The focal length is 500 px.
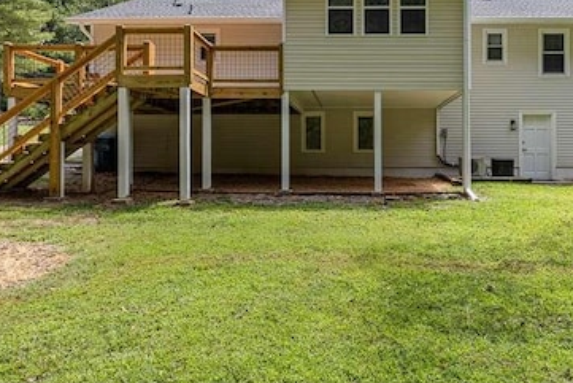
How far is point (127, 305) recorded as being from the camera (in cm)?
476

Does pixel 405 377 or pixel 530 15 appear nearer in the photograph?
pixel 405 377

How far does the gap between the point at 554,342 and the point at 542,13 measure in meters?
12.4

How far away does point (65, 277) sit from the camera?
5.67m

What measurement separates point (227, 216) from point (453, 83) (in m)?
5.47

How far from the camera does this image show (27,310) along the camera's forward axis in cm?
477

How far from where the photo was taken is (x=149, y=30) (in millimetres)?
9850

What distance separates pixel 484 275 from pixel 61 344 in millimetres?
3898

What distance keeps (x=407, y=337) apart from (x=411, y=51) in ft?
25.6

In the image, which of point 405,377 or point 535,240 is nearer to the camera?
point 405,377

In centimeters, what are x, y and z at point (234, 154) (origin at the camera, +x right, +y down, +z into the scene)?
(-145, -109, 1490)

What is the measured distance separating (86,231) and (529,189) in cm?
899

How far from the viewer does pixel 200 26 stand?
13.9m

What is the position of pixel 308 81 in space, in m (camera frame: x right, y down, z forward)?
(0.51, -2.36, 10.67)

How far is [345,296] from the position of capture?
188 inches

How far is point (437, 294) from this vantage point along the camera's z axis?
4.73 m

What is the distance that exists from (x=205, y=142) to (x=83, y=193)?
264cm

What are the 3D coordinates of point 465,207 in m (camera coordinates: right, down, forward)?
(3.26, 0.28, 8.83)

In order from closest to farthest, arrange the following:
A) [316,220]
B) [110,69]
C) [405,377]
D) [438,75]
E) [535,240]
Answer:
[405,377] < [535,240] < [316,220] < [438,75] < [110,69]

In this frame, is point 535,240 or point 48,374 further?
point 535,240

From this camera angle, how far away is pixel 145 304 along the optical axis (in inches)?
188

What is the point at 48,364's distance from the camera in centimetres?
381

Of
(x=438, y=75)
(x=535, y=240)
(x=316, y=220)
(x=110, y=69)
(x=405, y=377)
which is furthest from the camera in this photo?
(x=110, y=69)
